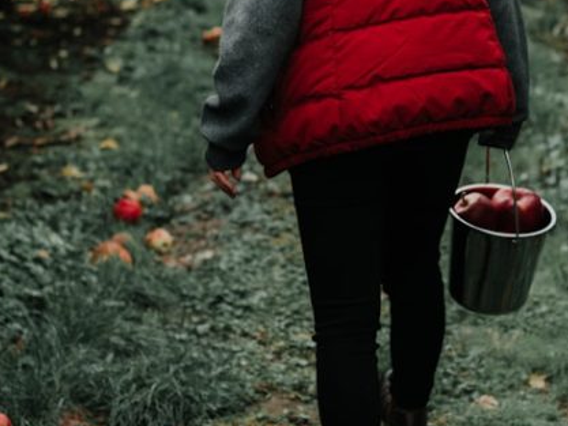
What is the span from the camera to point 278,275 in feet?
14.7

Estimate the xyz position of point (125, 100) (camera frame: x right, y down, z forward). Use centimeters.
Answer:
(-75, -54, 603)

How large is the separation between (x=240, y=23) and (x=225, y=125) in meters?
0.22

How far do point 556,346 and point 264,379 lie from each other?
933 mm

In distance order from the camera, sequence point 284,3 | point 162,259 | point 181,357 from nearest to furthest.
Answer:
1. point 284,3
2. point 181,357
3. point 162,259

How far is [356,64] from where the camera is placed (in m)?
2.53

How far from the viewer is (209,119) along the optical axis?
2624 millimetres

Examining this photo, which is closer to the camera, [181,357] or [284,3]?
[284,3]

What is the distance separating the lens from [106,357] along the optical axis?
3.77 metres

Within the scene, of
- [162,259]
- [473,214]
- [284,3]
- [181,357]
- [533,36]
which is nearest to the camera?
[284,3]

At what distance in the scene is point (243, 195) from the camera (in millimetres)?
5232

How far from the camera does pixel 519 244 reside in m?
3.06

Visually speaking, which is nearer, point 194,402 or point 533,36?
point 194,402

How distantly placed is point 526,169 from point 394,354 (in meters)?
2.34

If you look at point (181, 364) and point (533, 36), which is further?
point (533, 36)

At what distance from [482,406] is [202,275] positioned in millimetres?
1207

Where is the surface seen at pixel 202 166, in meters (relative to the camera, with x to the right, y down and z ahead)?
(-0.35, -0.20, 5.45)

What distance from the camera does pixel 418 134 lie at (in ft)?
8.48

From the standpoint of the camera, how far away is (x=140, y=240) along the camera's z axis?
15.2ft

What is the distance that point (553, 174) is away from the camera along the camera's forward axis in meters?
5.24

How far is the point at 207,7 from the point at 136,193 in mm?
2948

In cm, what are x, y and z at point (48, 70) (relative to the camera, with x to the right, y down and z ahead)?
(-120, -73, 647)

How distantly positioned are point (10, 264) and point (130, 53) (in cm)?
263
